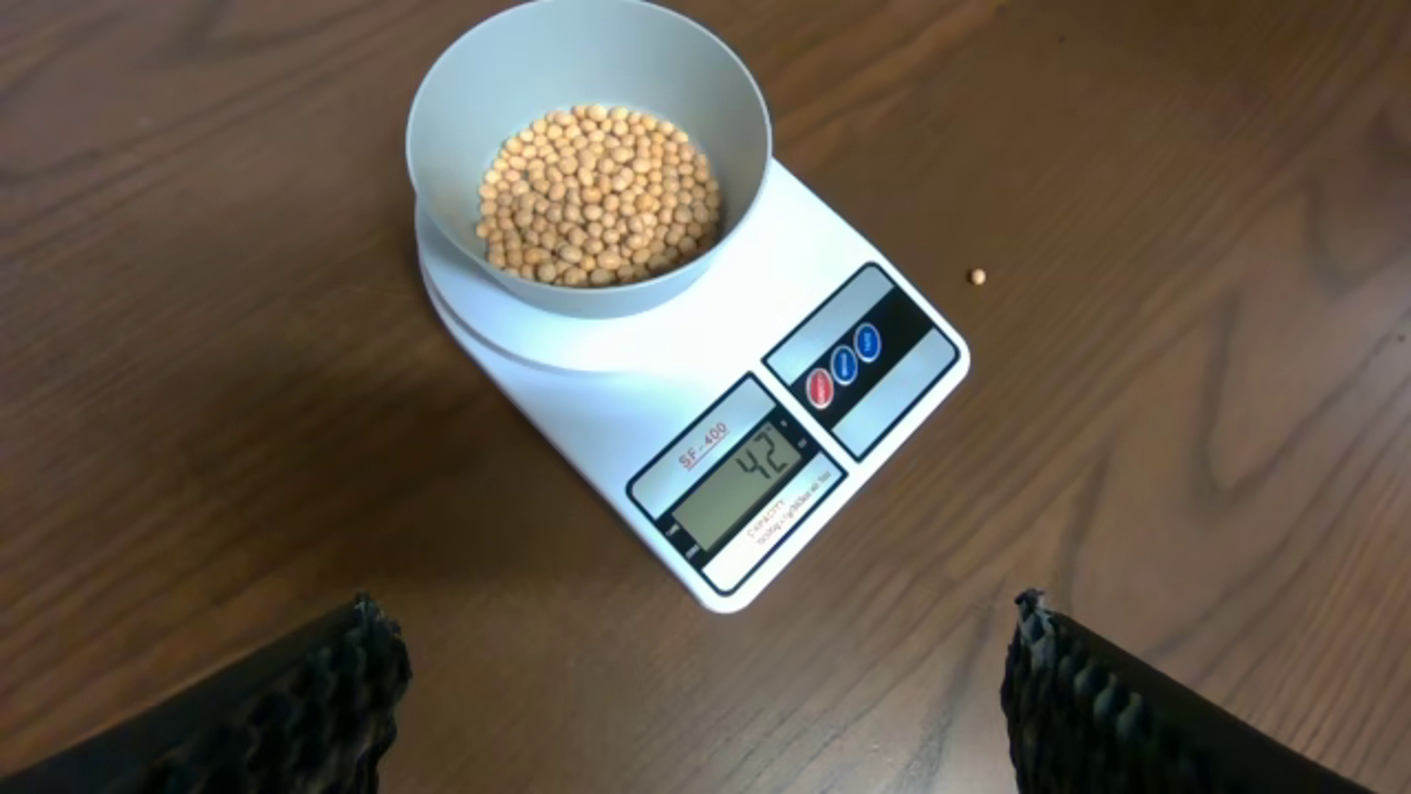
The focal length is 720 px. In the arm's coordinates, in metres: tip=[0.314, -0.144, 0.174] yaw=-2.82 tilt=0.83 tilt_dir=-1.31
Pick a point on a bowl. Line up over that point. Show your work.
Bowl: pixel (578, 54)
Going straight down, the gripper lands at: (674, 665)
Offset right in the image ~ -0.044 m
Offset up in the image ~ 0.219 m
Image right, in the arm's axes = (cos(yaw), sin(yaw)) = (cos(-2.82), sin(-2.82)) = (-0.949, -0.316)
Image up, in the arm's axes = (-sin(yaw), cos(yaw)) = (0.316, -0.949)
Move = offset right * image right + offset up * image up = -0.044 * (-0.949, -0.316) + 0.219 * (0.316, -0.949) = (0.111, -0.194) m
New position = tip + move = (0.314, -0.144) + (0.111, -0.194) = (0.425, -0.338) m
Length of the move = sqrt(0.111**2 + (-0.194)**2) = 0.224 m
Lined up before the move (within 0.02 m)? 0.224 >= 0.02, so no
